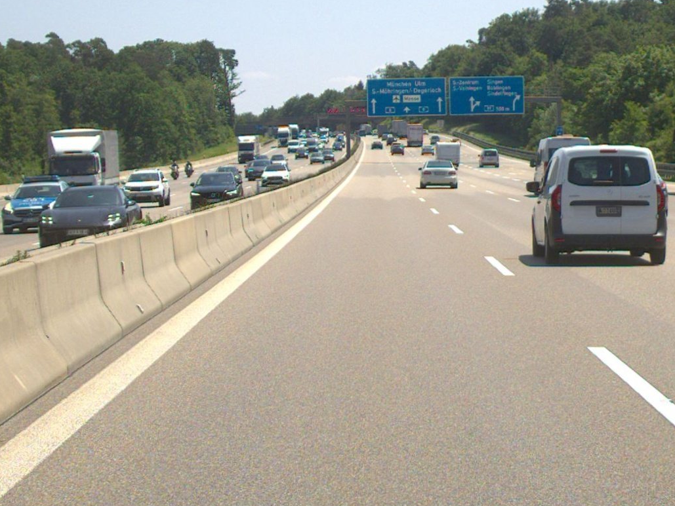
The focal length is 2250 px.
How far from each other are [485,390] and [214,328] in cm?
577

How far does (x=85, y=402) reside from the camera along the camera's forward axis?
560 inches

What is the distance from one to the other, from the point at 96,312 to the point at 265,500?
25.1 ft

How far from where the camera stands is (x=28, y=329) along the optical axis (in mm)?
14533

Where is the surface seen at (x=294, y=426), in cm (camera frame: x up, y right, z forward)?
(-99, -25, 1302)

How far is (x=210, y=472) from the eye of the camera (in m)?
11.1

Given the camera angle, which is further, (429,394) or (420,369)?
(420,369)

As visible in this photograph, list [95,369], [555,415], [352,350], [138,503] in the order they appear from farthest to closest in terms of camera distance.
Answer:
[352,350]
[95,369]
[555,415]
[138,503]

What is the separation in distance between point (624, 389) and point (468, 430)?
2.56m

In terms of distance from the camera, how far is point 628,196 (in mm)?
31974

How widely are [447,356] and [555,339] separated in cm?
203

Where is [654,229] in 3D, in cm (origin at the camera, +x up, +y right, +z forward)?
(34, 453, 3196)

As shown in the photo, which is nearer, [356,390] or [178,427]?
[178,427]

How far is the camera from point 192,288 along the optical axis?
24.4 meters

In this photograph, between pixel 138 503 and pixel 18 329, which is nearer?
pixel 138 503

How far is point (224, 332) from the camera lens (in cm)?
1967

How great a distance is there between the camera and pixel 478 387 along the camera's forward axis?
15.3 m

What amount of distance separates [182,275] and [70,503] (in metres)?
14.4

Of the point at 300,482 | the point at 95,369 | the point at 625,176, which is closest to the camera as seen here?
the point at 300,482

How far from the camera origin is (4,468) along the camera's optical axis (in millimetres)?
11244

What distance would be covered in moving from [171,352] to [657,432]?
602cm

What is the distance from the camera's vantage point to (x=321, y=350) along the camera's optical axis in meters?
18.2

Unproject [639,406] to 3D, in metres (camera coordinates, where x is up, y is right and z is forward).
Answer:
(-0.96, 1.90, 14.10)
